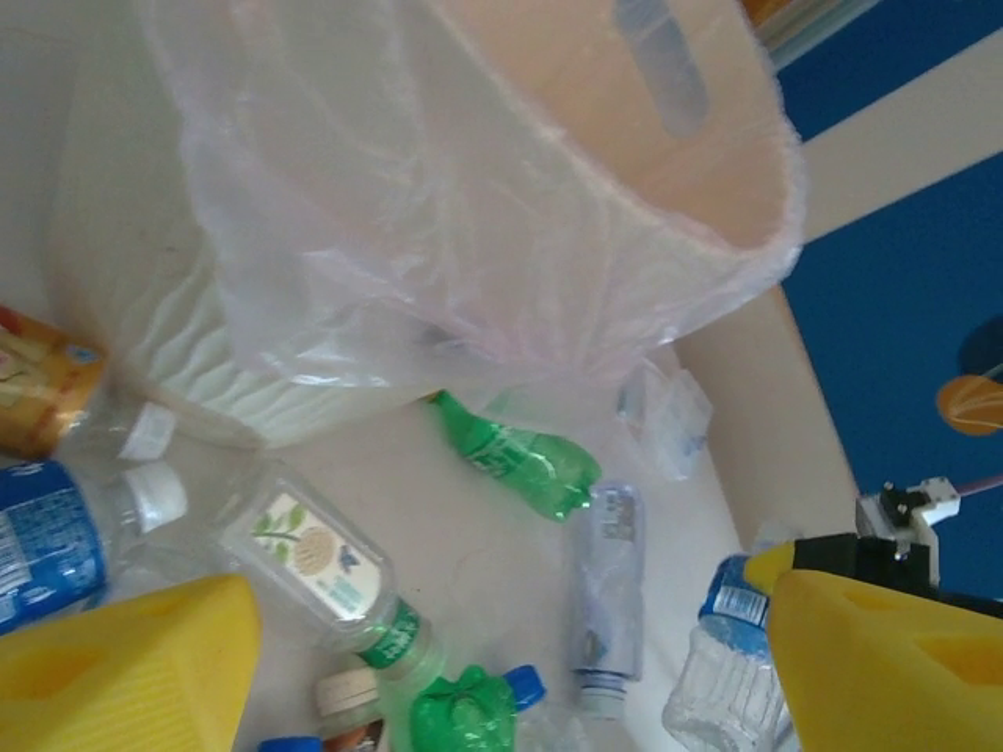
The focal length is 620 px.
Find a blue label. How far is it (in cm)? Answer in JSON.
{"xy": [740, 607], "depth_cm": 39.2}
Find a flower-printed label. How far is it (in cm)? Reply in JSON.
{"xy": [307, 547], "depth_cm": 30.9}
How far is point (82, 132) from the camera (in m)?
0.228
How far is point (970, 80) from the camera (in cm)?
60.9
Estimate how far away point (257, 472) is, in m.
0.318
